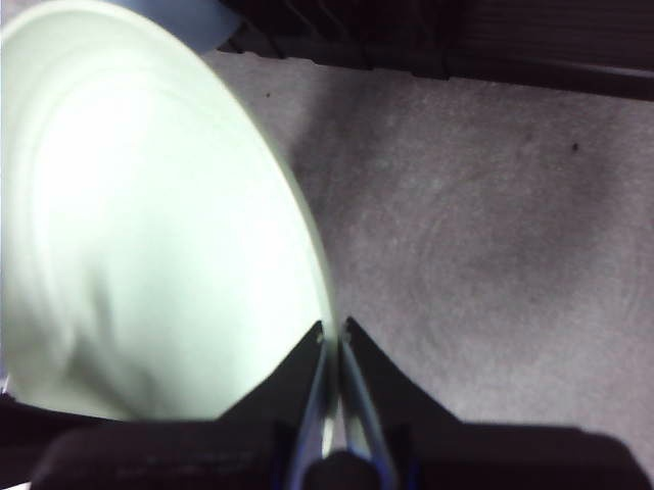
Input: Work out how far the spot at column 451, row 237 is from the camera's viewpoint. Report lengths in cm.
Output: ~27.8 cm
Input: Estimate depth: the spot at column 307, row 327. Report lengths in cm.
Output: ~14.6 cm
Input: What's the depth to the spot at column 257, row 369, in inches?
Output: ~6.5 in
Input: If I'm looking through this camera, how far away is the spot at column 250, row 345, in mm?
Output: ~166 mm
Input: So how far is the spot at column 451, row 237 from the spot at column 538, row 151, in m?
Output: ~0.067 m
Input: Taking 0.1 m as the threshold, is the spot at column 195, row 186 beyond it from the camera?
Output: yes
